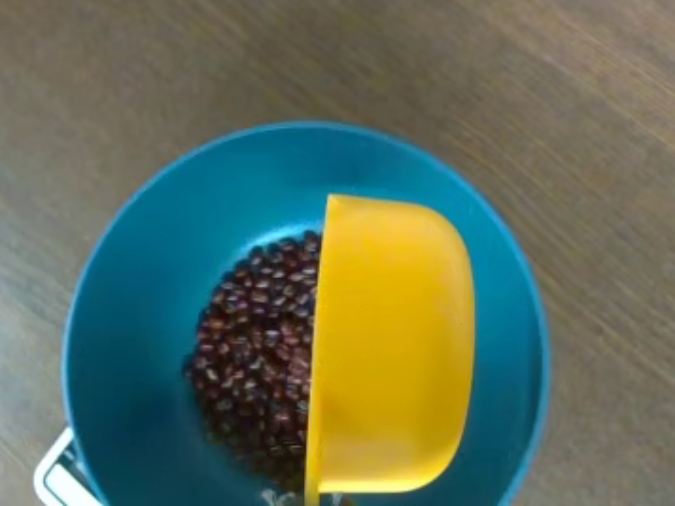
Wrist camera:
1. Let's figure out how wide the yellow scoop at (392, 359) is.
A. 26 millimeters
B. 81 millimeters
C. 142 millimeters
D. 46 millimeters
A
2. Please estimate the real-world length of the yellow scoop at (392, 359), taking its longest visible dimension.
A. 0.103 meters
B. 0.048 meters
B
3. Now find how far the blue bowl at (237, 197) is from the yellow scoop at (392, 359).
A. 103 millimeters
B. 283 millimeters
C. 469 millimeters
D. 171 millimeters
D
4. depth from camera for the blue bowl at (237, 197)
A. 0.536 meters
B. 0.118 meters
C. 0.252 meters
C
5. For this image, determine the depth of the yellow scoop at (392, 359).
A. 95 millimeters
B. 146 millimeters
A
